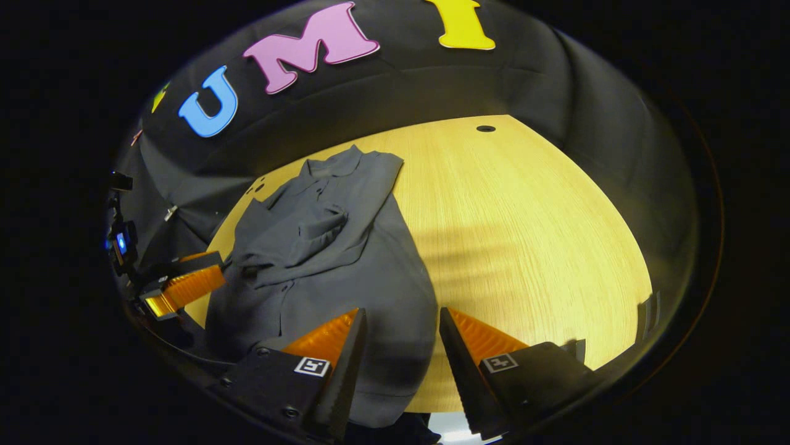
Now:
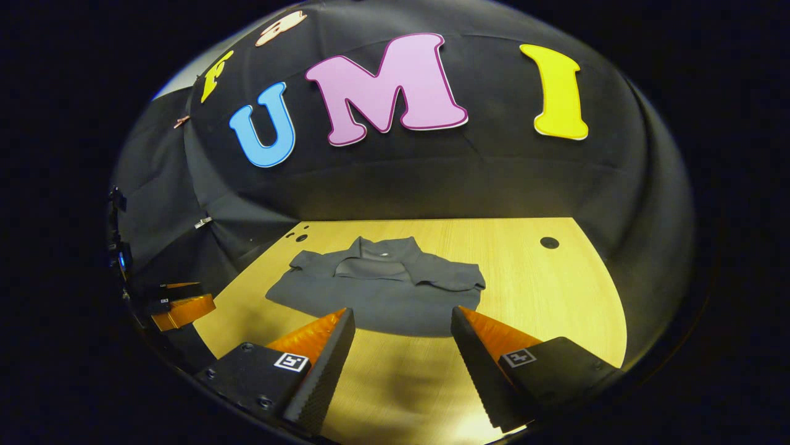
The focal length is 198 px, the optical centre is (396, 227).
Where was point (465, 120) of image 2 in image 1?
[378, 47]
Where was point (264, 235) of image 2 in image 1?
[227, 203]
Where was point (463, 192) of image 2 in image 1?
[392, 104]
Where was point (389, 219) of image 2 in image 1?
[333, 146]
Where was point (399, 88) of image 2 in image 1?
[319, 40]
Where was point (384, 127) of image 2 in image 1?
[311, 68]
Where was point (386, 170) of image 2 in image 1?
[320, 101]
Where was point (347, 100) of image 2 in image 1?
[278, 59]
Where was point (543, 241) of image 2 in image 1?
[479, 128]
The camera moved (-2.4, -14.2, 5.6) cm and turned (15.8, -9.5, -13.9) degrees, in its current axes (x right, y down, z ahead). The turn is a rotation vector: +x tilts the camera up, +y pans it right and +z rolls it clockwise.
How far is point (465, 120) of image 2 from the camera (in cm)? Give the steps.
Same point in image 1: (378, 47)
Lens distortion: too large to triangulate
Depth ≈ 35.4 cm
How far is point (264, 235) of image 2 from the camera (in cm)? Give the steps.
Same point in image 1: (227, 203)
Lens distortion: too large to triangulate
Depth ≈ 81.6 cm
